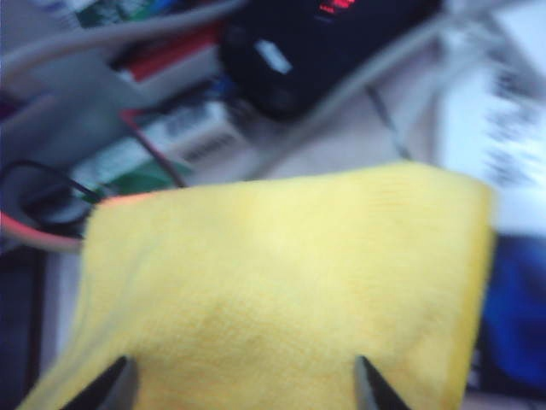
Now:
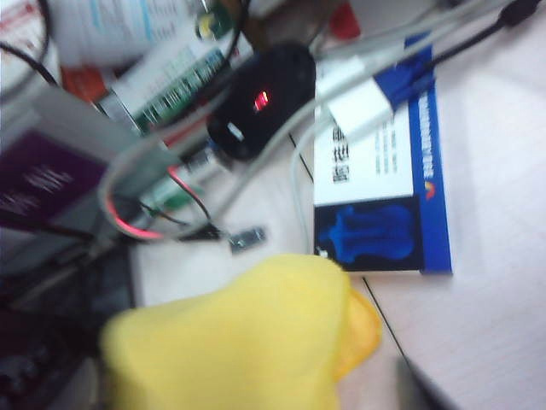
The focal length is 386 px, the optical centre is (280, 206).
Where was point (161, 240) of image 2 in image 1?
hidden
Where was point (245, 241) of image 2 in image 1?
hidden
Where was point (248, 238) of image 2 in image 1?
hidden
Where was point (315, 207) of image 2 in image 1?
hidden
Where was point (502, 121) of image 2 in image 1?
out of view
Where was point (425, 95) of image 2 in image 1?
out of view
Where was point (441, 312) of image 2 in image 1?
out of view
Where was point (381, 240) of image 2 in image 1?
out of view
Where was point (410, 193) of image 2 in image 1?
out of view
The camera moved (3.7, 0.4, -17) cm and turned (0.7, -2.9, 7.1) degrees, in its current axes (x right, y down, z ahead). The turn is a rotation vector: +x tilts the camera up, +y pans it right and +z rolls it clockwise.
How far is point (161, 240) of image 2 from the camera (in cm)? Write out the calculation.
Same point in image 1: hidden, so can't triangulate
Depth ≈ 39.8 cm
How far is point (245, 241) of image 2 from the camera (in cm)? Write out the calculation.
Same point in image 1: hidden, so can't triangulate
Depth ≈ 35.0 cm
